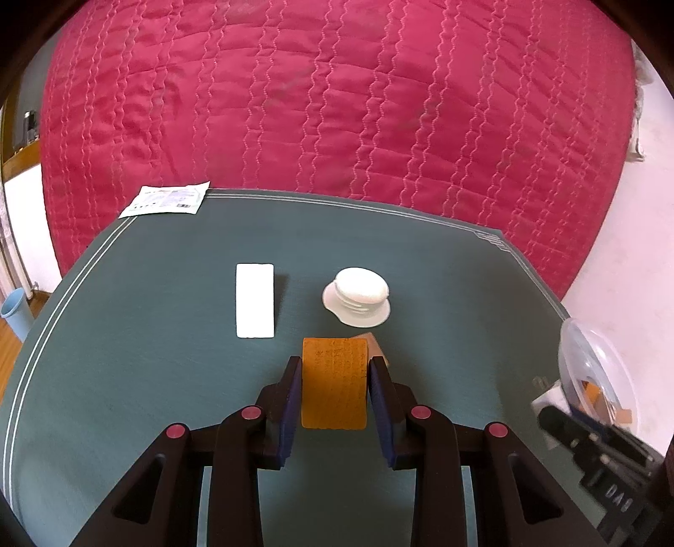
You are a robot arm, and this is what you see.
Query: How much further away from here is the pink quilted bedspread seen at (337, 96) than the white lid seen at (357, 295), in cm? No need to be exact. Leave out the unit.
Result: 11
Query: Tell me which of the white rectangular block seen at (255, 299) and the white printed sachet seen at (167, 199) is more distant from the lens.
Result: white printed sachet
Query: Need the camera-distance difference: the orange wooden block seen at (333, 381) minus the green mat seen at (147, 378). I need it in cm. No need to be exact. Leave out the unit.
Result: -4
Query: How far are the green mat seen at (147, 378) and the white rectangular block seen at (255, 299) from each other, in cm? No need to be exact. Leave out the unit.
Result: 11
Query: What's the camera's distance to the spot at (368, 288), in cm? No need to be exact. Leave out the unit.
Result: 24
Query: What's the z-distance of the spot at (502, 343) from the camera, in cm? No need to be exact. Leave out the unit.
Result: 25
